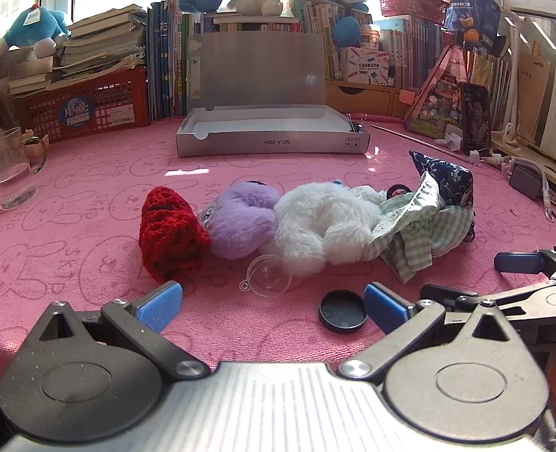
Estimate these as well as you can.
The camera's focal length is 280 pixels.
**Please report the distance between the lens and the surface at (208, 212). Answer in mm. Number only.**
214

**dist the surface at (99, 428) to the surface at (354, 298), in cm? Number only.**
17.6

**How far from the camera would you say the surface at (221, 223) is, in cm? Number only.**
19.4

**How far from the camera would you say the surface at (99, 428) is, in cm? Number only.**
3.5

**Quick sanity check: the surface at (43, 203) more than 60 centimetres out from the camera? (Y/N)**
N

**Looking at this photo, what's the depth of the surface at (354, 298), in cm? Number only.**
18.8

